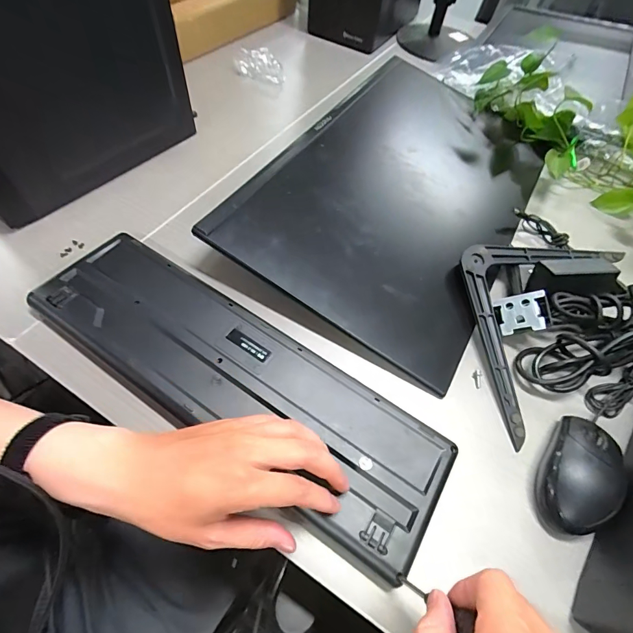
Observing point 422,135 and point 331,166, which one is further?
point 422,135

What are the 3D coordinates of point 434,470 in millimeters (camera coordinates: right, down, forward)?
(104, 135, 318)

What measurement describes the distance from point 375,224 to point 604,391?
0.310 m

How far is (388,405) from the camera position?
348mm

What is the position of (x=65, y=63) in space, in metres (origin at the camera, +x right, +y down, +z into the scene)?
(-0.327, -0.329, 0.473)

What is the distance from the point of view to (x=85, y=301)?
14.73 inches

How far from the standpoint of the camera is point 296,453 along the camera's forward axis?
10.38 inches

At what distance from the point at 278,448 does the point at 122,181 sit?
45.0 cm

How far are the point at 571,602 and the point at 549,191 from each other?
0.553 metres

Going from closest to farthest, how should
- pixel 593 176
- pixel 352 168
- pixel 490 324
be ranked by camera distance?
pixel 490 324 → pixel 352 168 → pixel 593 176

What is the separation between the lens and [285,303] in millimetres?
400

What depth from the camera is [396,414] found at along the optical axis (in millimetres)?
343

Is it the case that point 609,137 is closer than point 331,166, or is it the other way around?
point 331,166

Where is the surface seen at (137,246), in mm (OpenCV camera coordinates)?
(-210, -82, 425)

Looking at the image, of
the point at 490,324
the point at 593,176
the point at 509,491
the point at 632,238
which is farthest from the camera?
the point at 593,176

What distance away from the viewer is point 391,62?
658 mm

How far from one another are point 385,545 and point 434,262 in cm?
31.6

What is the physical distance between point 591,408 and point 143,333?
46.7 cm

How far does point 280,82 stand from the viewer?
66.0cm

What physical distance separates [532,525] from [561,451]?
0.071 metres

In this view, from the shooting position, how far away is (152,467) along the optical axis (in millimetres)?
246

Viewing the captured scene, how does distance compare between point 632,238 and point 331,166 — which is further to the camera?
point 632,238

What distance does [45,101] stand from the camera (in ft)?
1.742
